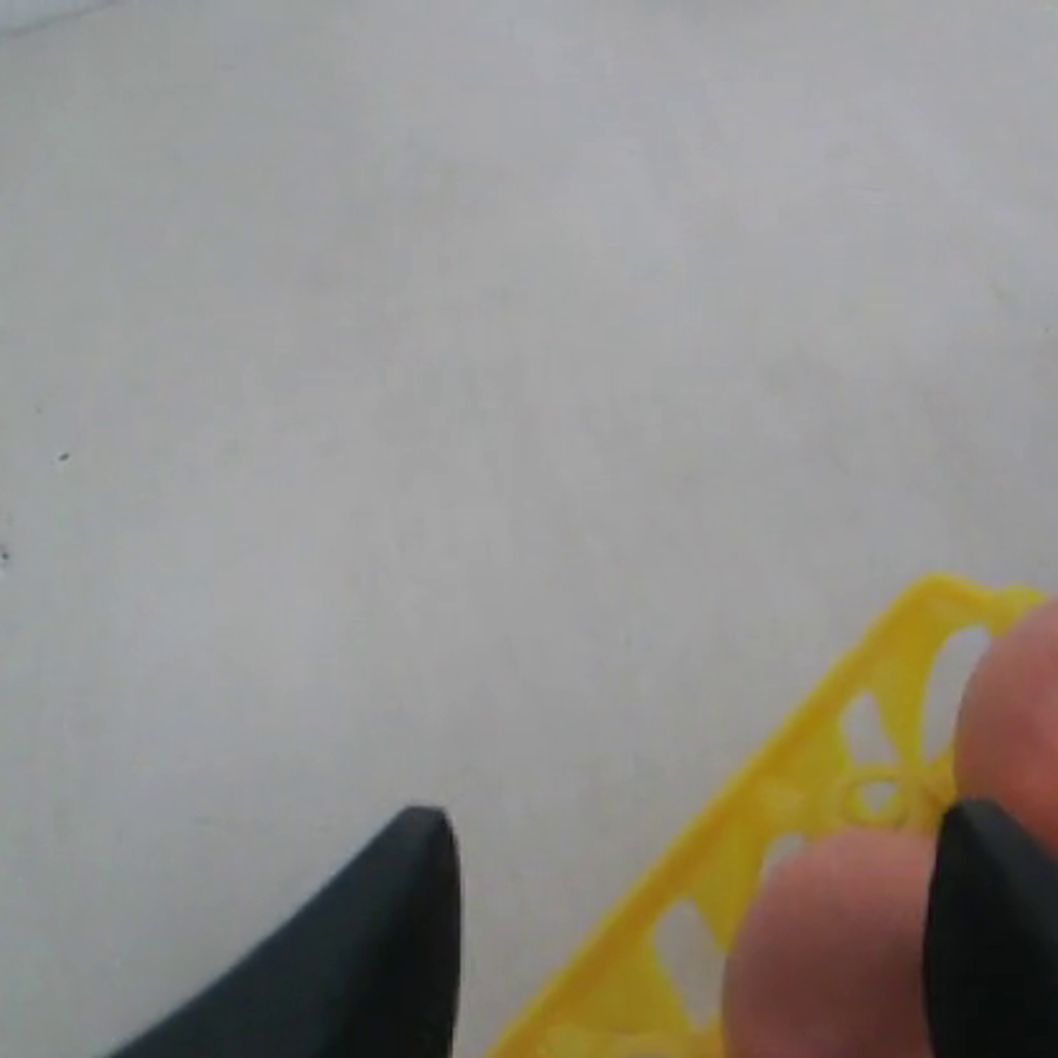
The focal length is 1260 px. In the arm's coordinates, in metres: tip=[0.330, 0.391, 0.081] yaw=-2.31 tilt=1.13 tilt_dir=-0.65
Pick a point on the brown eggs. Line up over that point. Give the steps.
Brown eggs: pixel (835, 1021)
Spot straight below the gripper: (722, 1048)
Gap right in the image ≈ 0.012 m
Gap up in the image ≈ 0.000 m
Image right, in the arm's axes = (cos(yaw), sin(yaw)) = (cos(-2.31), sin(-2.31)) = (-0.674, -0.739)
Image up, in the arm's axes = (-sin(yaw), cos(yaw)) = (0.739, -0.674)
Move = gap right × image right + gap up × image up = 0.012 × (-0.674, -0.739) + 0.000 × (0.739, -0.674) = (-0.008, -0.009) m
New position = tip + move = (0.330, 0.391) + (-0.008, -0.009) = (0.322, 0.382) m
Distance to move = √((-0.008)² + (-0.009)²) = 0.012 m
Lined up already (within 0.02 m)? 0.012 < 0.02, so yes
